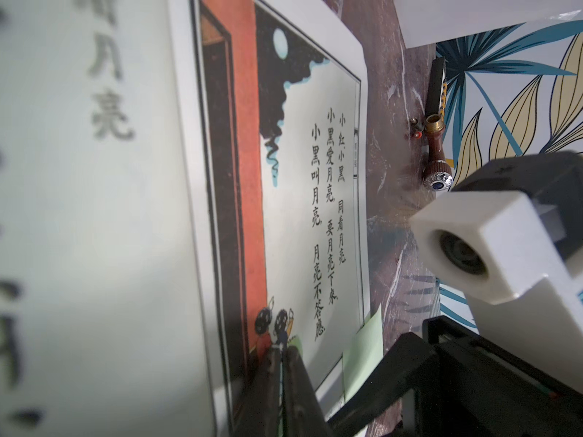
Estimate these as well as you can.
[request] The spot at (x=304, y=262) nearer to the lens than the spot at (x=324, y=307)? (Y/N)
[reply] Y.
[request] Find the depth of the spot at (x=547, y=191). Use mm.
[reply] Around 75 millimetres.
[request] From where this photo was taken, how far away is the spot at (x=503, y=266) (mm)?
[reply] Around 77 millimetres.
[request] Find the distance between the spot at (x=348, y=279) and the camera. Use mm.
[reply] Around 166 millimetres.
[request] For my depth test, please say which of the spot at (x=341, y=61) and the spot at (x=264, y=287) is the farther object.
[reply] The spot at (x=341, y=61).
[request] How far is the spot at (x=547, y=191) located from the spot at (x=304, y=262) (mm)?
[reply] Around 85 millimetres.
